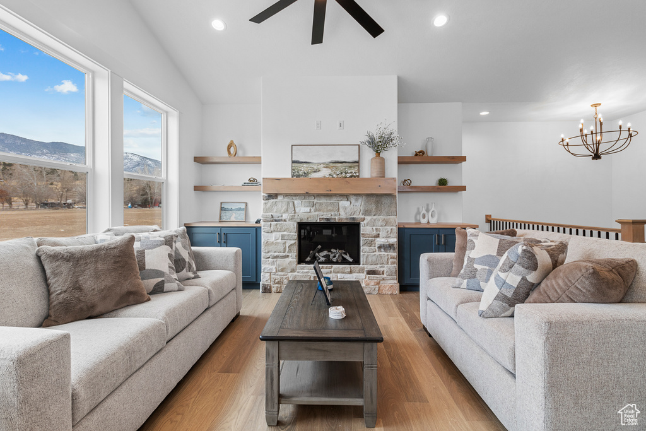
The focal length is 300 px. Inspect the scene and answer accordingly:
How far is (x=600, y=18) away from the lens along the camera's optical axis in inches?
121

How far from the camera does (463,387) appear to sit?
6.05ft

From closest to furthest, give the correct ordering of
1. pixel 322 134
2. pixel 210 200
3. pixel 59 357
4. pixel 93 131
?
pixel 59 357 < pixel 93 131 < pixel 322 134 < pixel 210 200

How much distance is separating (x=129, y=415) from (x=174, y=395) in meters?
0.45

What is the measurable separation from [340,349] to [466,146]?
5.09 meters

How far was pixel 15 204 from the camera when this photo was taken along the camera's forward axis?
7.09 feet

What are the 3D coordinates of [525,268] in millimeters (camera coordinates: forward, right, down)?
(1578, 1048, 275)

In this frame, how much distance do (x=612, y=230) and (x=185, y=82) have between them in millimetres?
5369

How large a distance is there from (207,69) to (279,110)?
3.49 feet

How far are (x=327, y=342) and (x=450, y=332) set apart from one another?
98cm

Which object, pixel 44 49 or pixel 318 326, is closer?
pixel 318 326

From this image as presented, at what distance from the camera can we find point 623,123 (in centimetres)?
528

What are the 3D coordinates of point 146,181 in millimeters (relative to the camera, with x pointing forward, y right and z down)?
(3633, -2111, -406)

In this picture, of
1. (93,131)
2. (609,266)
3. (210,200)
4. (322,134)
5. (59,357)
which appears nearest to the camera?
(59,357)

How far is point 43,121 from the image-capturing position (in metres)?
2.34

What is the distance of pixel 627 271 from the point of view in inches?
54.2

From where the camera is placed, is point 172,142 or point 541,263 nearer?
point 541,263

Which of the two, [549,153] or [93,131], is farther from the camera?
[549,153]

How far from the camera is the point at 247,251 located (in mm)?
4152

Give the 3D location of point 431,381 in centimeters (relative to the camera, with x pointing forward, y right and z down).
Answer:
(191, 68, 104)

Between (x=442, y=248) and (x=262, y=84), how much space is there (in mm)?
3250

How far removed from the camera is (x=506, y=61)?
3.68m

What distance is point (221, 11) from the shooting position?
125 inches
